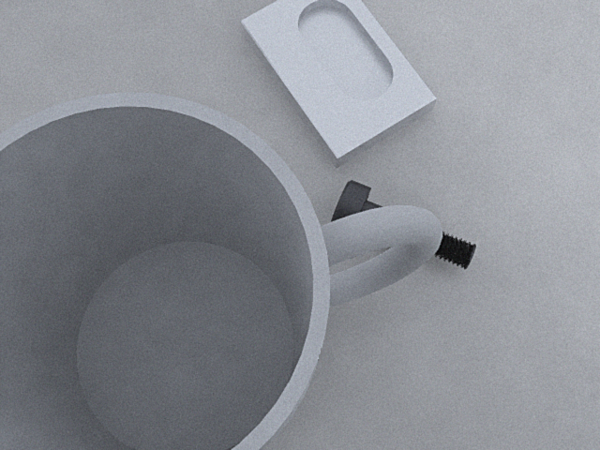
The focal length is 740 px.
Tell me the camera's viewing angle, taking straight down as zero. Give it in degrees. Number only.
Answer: 17
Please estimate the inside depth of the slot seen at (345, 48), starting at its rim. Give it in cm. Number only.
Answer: 0.5
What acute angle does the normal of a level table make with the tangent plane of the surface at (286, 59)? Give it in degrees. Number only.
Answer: 90
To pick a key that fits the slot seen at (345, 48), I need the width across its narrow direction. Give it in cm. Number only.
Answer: 2.2
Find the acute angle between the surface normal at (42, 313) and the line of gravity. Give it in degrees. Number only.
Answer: 86
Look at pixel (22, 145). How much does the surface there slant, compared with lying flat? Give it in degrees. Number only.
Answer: 90
